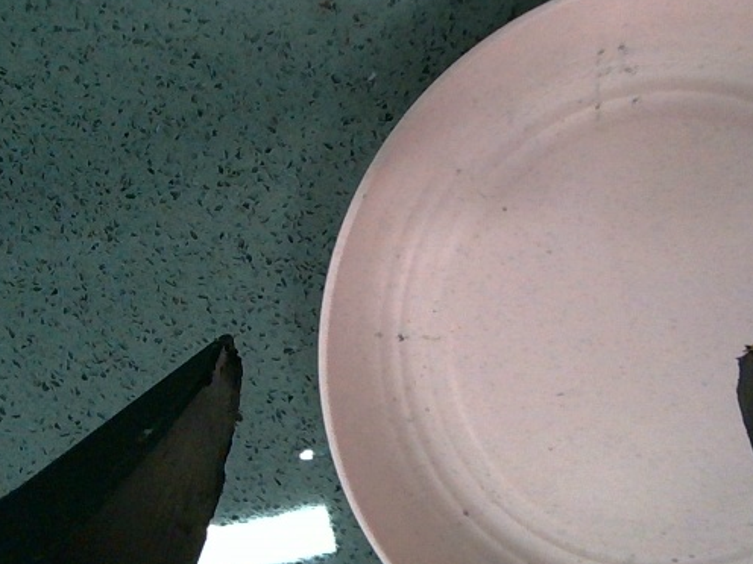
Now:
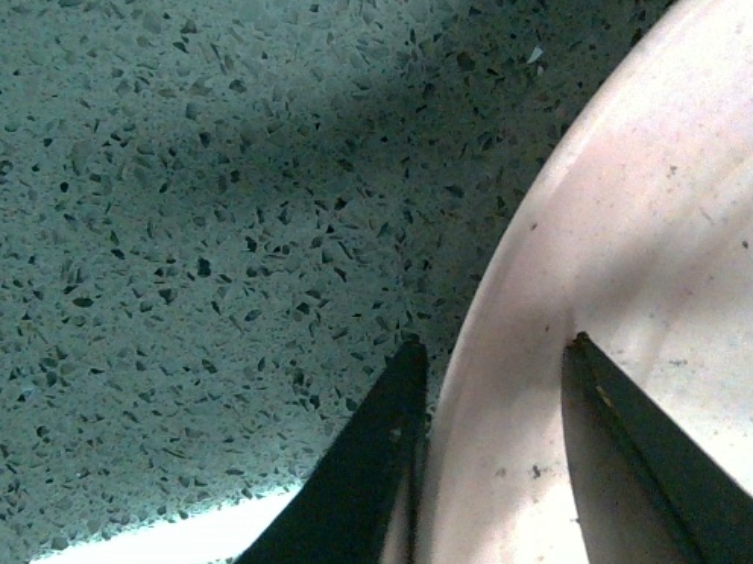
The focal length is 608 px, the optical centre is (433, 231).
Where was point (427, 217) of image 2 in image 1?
[312, 158]
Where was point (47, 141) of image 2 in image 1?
[119, 110]
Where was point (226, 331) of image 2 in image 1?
[204, 214]
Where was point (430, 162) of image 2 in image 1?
[314, 129]
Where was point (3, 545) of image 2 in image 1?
[75, 329]
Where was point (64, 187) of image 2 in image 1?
[126, 134]
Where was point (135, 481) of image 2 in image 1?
[148, 296]
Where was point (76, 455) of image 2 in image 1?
[118, 280]
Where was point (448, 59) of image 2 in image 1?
[326, 77]
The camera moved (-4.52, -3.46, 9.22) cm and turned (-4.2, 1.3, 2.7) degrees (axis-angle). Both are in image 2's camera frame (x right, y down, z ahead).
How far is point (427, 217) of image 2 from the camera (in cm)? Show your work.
Match in image 1: (312, 158)
Lens distortion: small
Corrected for the turn = (312, 158) rotated by (4.2, -1.3, -2.7) degrees = (292, 118)
Parallax in x = 292 - 427 = -135 px
Pixels from centre = 292 - 433 = -141 px
Depth = (focal length * move right - pixels from centre * move ahead) / parallax = (608 * (-4.52) - (-141) * 9.22) / (-135) = (-2748.16 - (-1300.02)) / (-135) = -1448.14 / (-135) = 10.7 cm
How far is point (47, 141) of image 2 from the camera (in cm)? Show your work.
Match in image 1: (119, 110)
Lens distortion: small
Corrected for the turn = (119, 110) rotated by (4.2, -1.3, -2.7) degrees = (89, 77)
Parallax in y = 77 - 141 = -64 px
Pixels from centre = 77 - 231 = -154 px
Depth = (focal length * move down - pixels from centre * move ahead) / parallax = (608 * (-3.46) - (-154) * 9.22) / (-64) = (-2103.68 - (-1419.88)) / (-64) = -683.8 / (-64) = 10.7 cm
